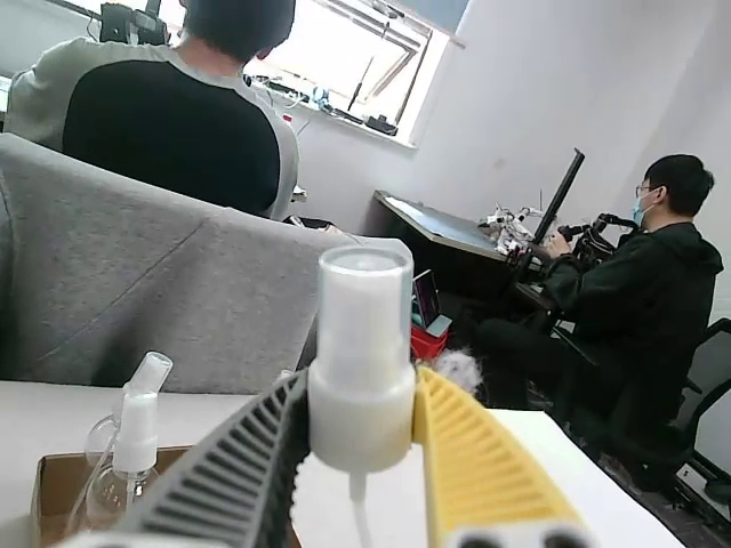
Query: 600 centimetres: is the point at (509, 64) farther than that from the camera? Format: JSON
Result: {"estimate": false}
